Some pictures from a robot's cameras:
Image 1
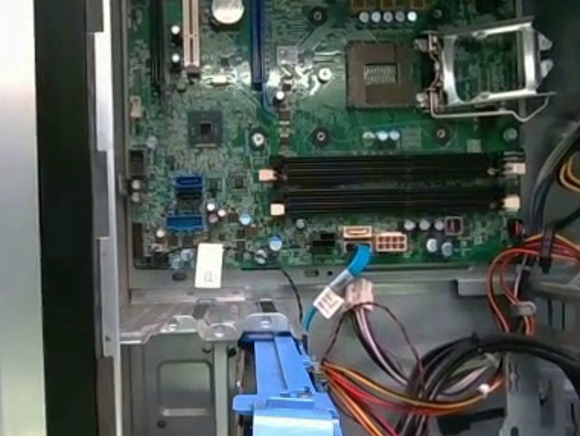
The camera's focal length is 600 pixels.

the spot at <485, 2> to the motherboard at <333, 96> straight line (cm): 11.0
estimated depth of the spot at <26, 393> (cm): 37.6
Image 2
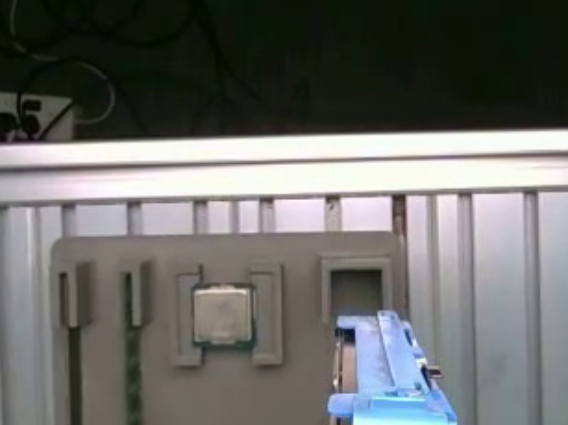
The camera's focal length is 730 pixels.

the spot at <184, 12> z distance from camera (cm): 127.5
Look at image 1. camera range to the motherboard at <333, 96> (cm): 37.9
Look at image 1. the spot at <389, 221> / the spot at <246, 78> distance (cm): 12.5
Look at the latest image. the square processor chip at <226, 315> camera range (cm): 42.5
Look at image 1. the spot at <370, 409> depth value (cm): 32.7
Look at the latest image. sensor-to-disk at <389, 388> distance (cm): 16.0
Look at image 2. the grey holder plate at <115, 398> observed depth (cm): 44.2
